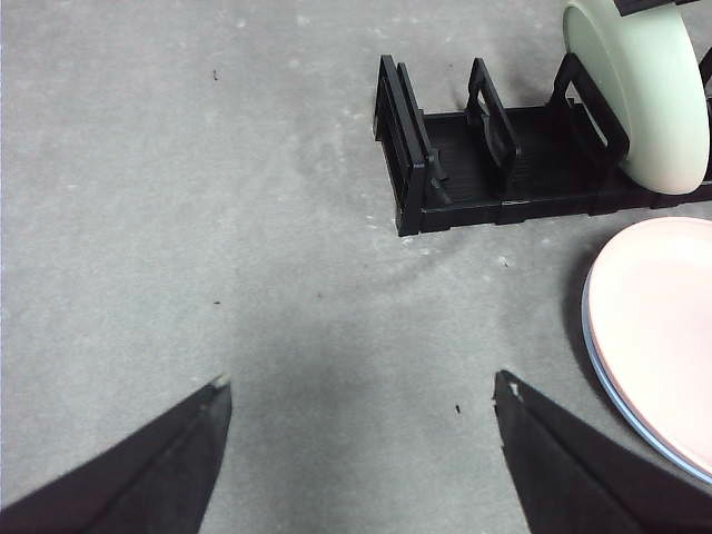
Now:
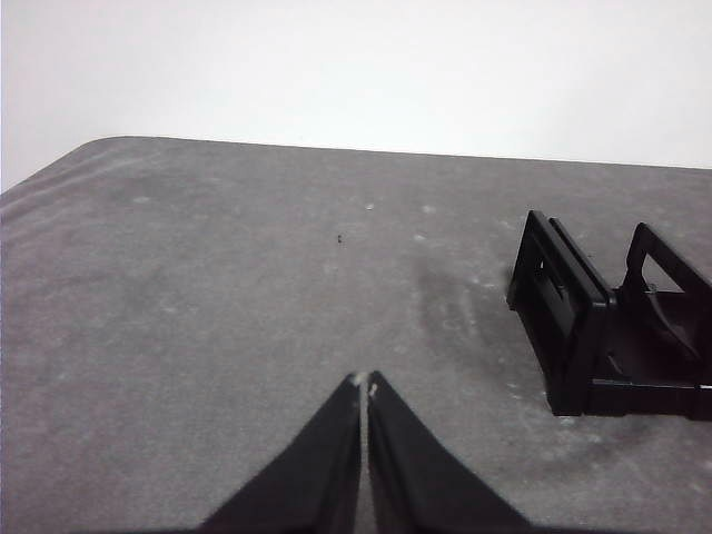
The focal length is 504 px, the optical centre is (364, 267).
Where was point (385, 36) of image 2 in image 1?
out of view
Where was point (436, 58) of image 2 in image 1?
out of view
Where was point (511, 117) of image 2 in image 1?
hidden
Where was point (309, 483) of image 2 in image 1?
on the gripper
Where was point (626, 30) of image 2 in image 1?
out of view
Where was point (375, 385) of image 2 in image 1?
on the gripper
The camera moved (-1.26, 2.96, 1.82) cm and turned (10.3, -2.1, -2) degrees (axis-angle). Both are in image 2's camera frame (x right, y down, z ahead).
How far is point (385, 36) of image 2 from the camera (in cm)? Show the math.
In image 1: out of view, so can't triangulate
Estimated depth ≈ 65.2 cm
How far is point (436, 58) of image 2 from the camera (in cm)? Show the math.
In image 1: out of view, so can't triangulate
Estimated depth ≈ 66.5 cm
